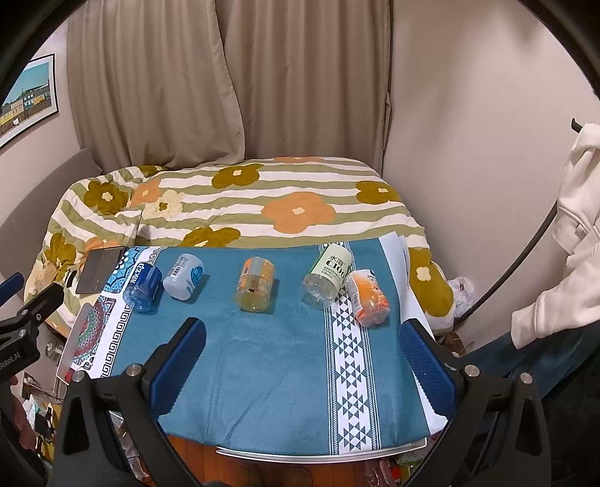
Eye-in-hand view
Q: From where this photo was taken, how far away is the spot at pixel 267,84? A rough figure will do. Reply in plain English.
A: 107 cm or so.
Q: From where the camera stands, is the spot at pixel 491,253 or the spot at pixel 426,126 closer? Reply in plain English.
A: It looks like the spot at pixel 491,253 is nearer.
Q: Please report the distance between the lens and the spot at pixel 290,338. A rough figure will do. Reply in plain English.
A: Roughly 36 cm.
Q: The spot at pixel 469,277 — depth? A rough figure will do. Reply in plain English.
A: Approximately 70 cm.
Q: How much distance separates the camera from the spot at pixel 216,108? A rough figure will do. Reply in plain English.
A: Depth: 108 cm.
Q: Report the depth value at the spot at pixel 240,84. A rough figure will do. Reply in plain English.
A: 103 cm.
